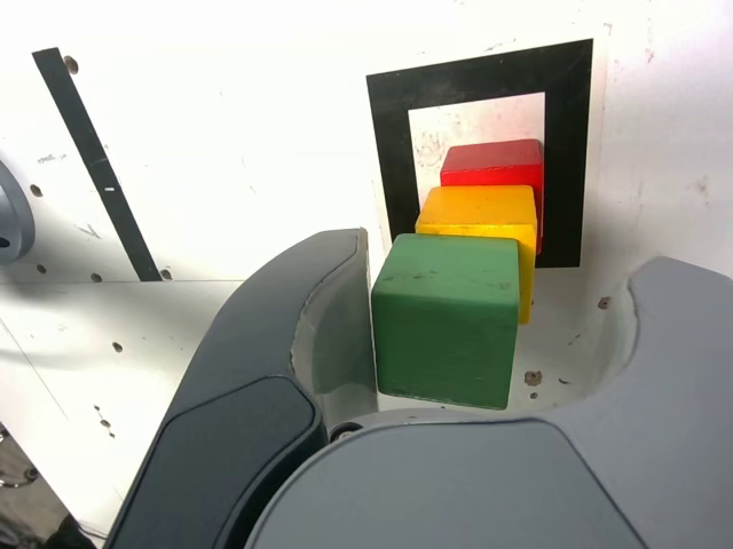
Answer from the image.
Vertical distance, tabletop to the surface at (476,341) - 125 mm
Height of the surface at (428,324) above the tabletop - 125 mm
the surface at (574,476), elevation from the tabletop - 185 mm
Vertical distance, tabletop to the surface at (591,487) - 186 mm
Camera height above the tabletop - 223 mm
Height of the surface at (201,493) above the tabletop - 193 mm
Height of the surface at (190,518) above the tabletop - 197 mm
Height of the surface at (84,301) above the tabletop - 0 mm
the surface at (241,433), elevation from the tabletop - 184 mm
